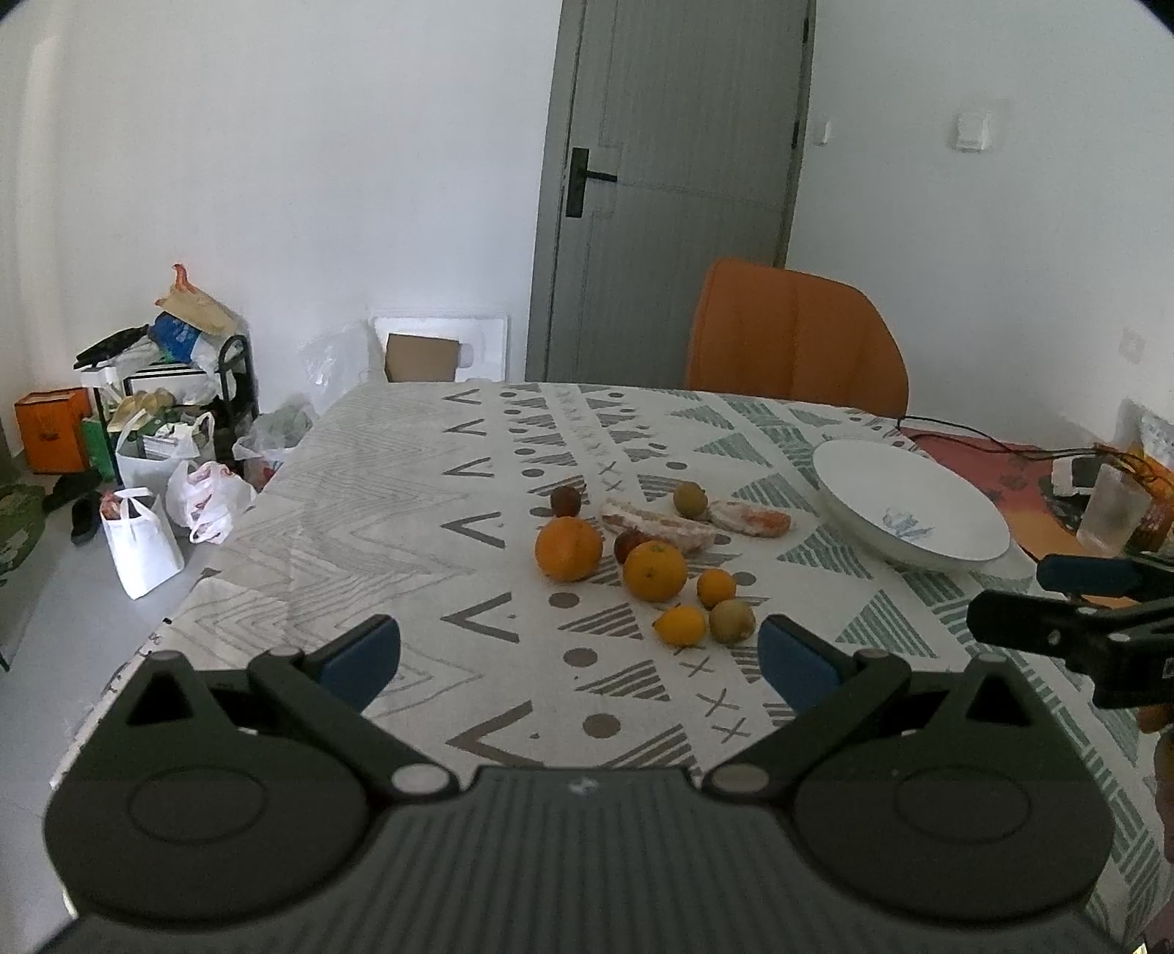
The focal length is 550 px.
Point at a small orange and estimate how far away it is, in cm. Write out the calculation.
Position in the image: (569, 548)
Edge pixels: (538, 534), (597, 564)
Size in pixels = sqrt((597 - 538)**2 + (564 - 534)**2) = 66 px
Real size ~ 4.0 cm
Distance = focal length * real size / size in pixels = 550 * 4.0 / 66 = 33.3 cm
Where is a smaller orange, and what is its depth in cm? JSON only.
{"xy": [715, 584], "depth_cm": 32.2}
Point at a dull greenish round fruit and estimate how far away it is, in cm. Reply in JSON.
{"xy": [731, 621], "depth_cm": 29.4}
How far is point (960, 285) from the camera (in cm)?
96.5
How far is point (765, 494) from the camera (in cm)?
44.8
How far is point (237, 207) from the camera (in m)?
1.350
